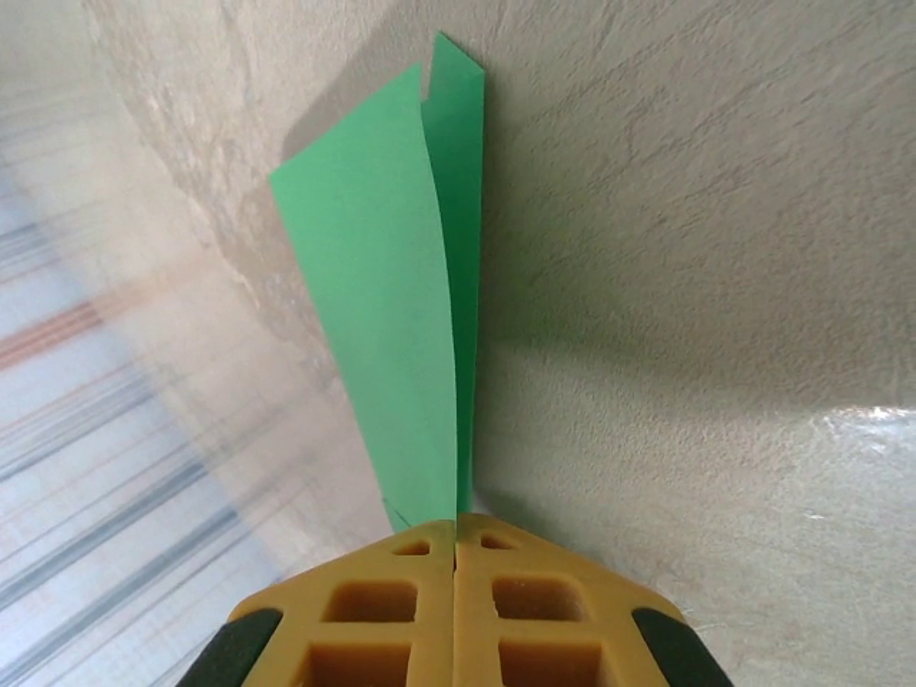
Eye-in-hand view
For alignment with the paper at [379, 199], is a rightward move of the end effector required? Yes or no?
no

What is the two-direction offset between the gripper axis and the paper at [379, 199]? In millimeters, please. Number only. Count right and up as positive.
-17, 45

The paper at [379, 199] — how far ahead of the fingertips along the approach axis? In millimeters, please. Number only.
53

